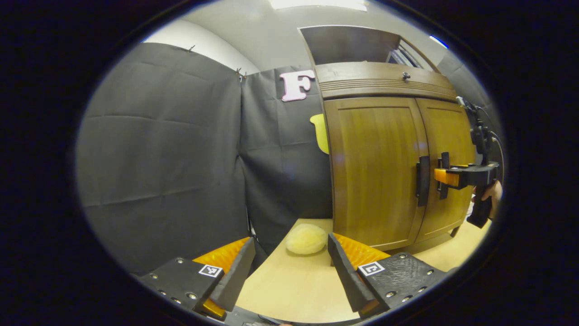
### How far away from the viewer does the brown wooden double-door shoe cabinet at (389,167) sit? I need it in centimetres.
32.2 centimeters.

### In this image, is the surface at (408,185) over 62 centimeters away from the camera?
No.

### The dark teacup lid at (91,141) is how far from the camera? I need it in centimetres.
Not found.

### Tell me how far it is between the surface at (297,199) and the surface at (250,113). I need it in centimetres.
85.4 centimeters.

